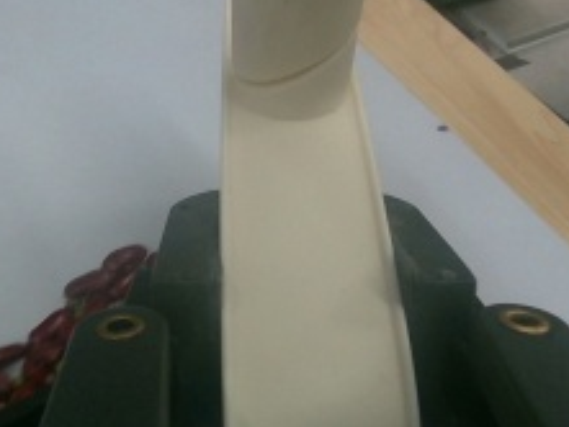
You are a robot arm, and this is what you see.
Operator: Which is nearer in depth, pixel (x=469, y=153) or pixel (x=207, y=317)? Reply in plain English.
Robot: Pixel (x=207, y=317), by the look of it.
Operator: please estimate depth for pixel (x=93, y=27)
Reply in plain English.
Robot: Roughly 0.267 metres.
Operator: closest to cam between pixel (x=408, y=276) and pixel (x=158, y=209)? Reply in plain English.
Robot: Pixel (x=408, y=276) is closer.
